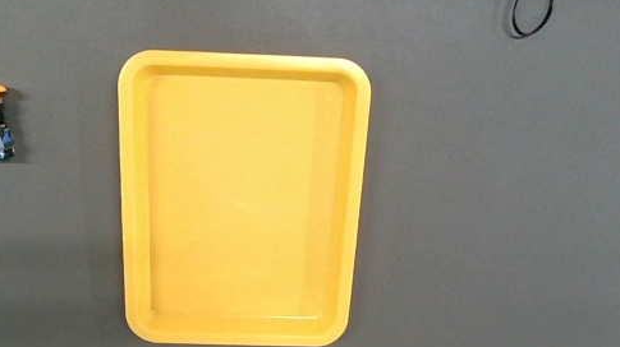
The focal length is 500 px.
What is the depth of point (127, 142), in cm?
52.9
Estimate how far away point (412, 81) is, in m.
0.546
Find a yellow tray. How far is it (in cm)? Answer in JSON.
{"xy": [244, 144], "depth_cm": 55.9}
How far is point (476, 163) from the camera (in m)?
0.571
